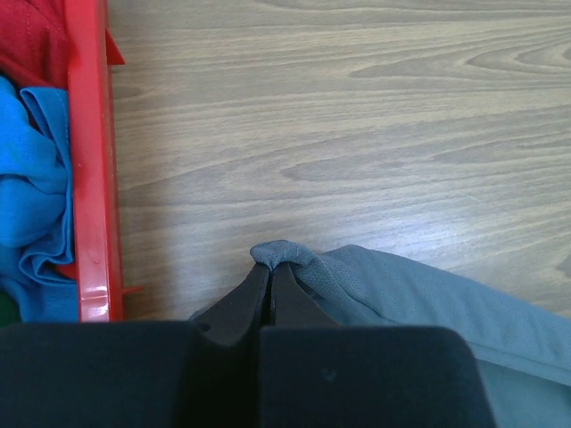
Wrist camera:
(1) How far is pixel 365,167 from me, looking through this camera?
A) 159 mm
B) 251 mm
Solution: B
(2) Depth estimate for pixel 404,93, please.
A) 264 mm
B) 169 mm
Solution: A
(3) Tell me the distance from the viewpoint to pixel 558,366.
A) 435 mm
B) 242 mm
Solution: B
